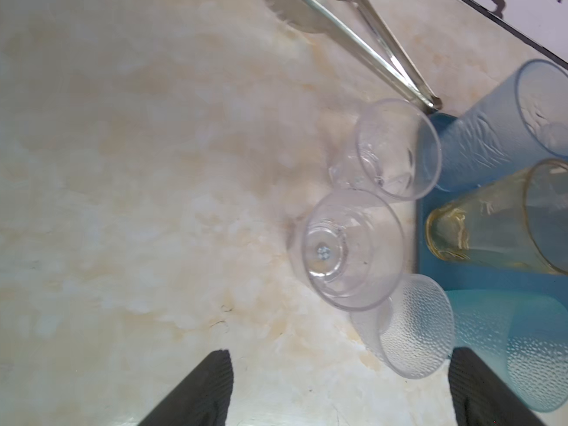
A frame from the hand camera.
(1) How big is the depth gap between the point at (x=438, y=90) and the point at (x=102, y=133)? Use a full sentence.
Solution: Behind the point at (x=102, y=133), at a greater camera distance, sits the point at (x=438, y=90), by 0.085 m.
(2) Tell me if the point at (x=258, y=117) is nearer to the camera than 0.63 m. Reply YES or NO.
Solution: YES
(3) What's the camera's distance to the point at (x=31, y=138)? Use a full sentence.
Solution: The estimated depth of the point at (x=31, y=138) from the camera is 0.258 m.
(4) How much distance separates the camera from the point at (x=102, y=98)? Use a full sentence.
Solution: Relative to the camera, the point at (x=102, y=98) sits at a depth of 0.272 m.
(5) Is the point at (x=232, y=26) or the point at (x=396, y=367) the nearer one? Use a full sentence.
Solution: Between the point at (x=232, y=26) and the point at (x=396, y=367), the one more in the foreground is the point at (x=396, y=367).
